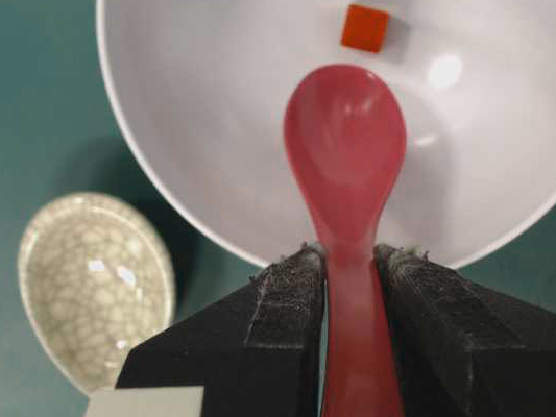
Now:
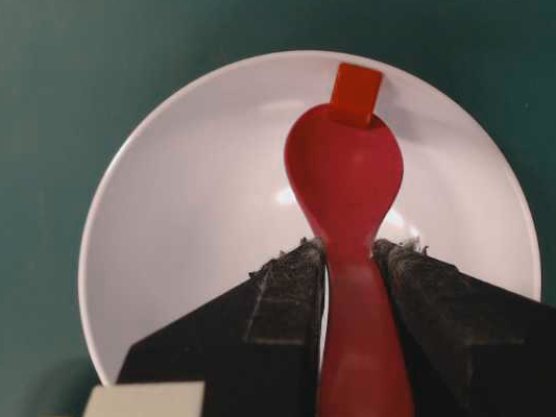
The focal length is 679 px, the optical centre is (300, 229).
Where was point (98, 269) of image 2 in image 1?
[119, 12]
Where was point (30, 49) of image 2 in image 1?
out of view
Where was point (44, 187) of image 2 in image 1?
out of view
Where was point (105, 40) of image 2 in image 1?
out of view
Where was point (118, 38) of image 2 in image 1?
out of view
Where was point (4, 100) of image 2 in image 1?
out of view
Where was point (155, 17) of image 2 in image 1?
out of view
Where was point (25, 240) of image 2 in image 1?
out of view
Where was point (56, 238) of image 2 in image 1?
out of view
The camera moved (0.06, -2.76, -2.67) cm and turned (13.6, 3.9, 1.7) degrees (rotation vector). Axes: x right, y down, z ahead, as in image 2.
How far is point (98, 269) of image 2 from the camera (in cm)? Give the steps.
In image 1: (119, 12)
Lens distortion: small
Corrected for the turn = (119, 12) rotated by (-13.6, -3.9, -1.7) degrees = (74, 183)
Shift in y = 183 - 269 = -86 px
Pixels from centre = 183 - 229 = -46 px
Depth = (focal length * move down - pixels from centre * move ahead) / shift = (679 * (-2.76) - (-46) * (-2.67)) / (-86) = (-1874.04 - 122.82) / (-86) = -1996.86 / (-86) = 23.2 cm
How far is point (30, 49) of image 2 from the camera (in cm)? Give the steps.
In image 1: out of view, so can't triangulate
Estimated depth ≈ 28.8 cm
